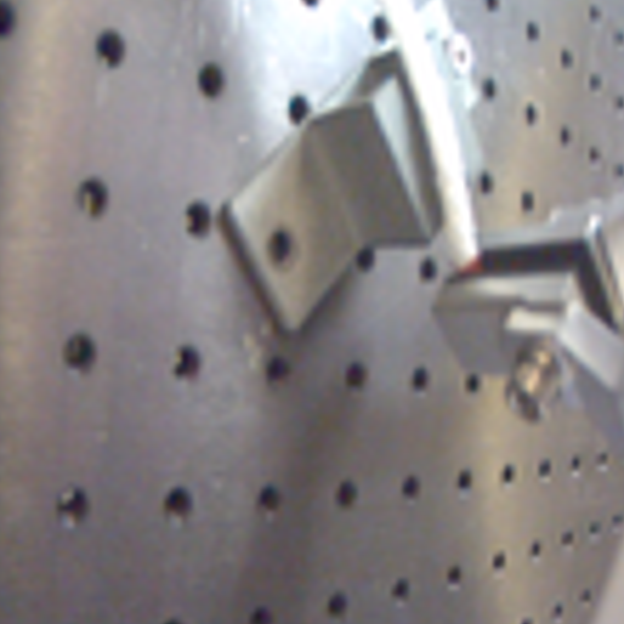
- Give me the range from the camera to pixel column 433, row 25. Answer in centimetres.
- ~16.8cm
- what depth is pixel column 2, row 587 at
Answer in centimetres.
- ~11.1cm
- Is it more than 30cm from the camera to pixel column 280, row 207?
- no
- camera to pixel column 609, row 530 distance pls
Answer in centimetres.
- ~25.6cm
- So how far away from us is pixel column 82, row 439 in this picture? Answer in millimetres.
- ~120mm
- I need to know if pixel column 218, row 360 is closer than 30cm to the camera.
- yes
